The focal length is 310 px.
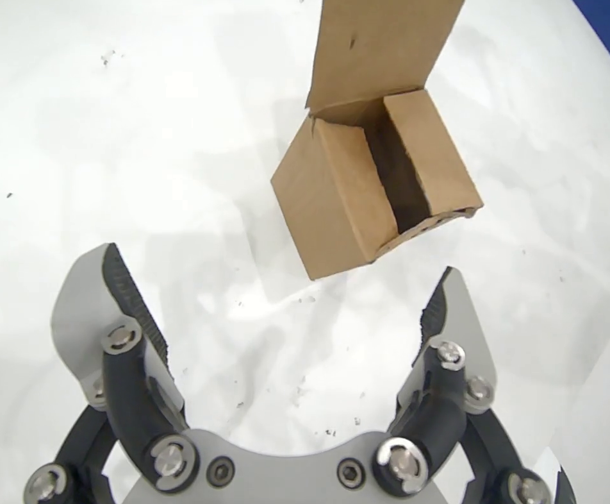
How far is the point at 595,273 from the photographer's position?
33.1cm

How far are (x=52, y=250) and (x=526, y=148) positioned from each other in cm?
42.8

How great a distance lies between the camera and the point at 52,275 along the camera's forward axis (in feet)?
0.545

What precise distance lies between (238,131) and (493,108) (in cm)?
26.8

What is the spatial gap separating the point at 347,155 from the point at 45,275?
0.613ft

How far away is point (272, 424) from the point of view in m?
0.192

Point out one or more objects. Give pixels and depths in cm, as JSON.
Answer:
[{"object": "carton", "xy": [328, 220], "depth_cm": 17.8}]

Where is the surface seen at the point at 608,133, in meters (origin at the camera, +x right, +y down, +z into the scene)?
(0.393, -0.153, 0.393)

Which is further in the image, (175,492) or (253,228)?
(253,228)

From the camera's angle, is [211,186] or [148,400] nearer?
[148,400]

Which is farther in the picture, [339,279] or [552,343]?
[552,343]

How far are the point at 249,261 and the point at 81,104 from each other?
0.504 feet

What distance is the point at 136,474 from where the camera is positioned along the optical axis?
6.28 inches

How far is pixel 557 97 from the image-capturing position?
1.201 ft

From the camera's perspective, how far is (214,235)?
0.204 metres

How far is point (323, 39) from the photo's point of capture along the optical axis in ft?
0.422

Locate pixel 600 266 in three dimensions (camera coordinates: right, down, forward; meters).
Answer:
(0.323, 0.015, 0.336)

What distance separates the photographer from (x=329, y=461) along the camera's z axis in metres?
0.059
